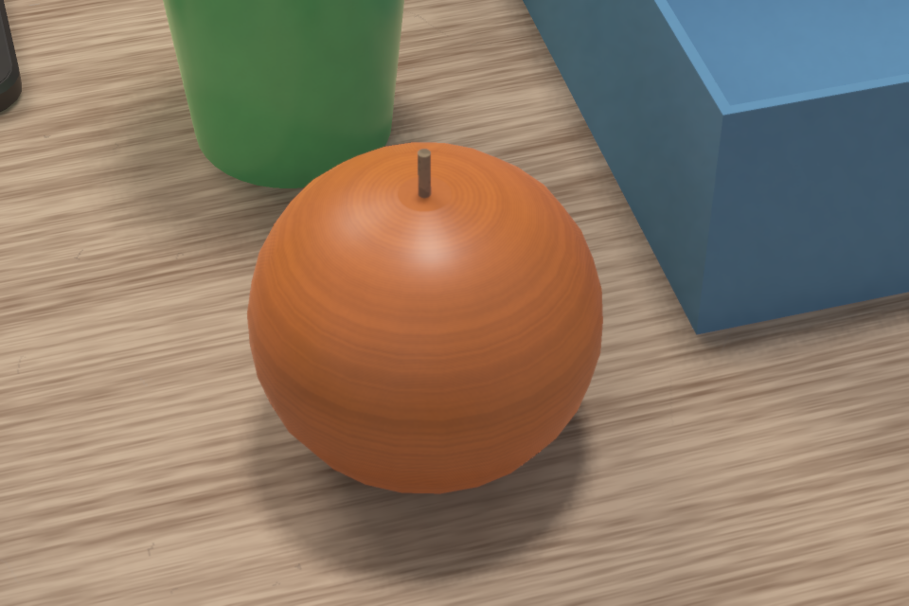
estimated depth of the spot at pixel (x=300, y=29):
45.0 centimetres
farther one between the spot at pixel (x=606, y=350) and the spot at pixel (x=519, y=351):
The spot at pixel (x=606, y=350)
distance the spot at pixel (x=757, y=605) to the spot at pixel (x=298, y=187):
15.8 centimetres
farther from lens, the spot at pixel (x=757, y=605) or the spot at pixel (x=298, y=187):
The spot at pixel (x=298, y=187)
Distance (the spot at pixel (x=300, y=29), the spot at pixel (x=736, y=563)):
15.1 centimetres
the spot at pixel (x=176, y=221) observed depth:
48.0 centimetres
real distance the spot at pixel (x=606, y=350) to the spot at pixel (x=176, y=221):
10.8 centimetres
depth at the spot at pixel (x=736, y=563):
40.6 centimetres
